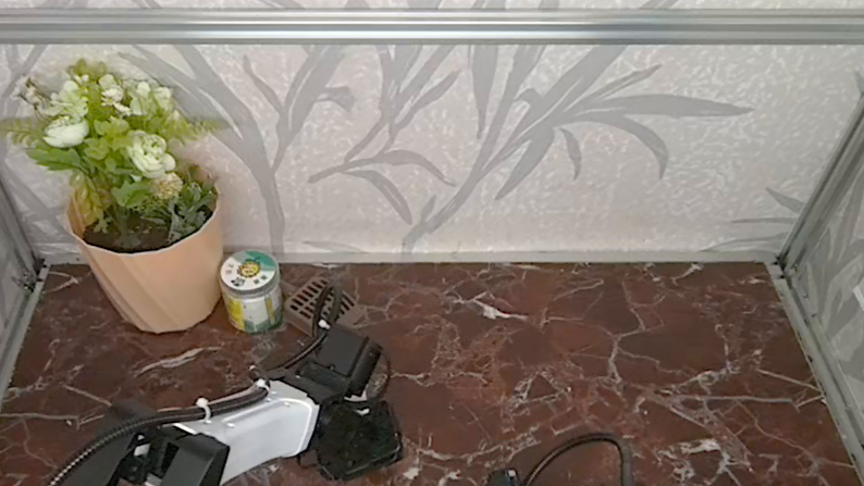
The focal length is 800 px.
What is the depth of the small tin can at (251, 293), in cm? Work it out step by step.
Real size ~ 12.1 cm
Edge pixels: (251, 250), (251, 336)
Apparent size = 336 - 250 = 86 px
Distance = focal length * real size / apparent size = 800 * 12.1 / 86 = 112.6 cm
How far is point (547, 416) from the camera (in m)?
1.05
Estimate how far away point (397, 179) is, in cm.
116.8
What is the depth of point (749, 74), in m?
1.04
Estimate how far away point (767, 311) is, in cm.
117.7
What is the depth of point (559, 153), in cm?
114.0
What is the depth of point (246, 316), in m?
1.12
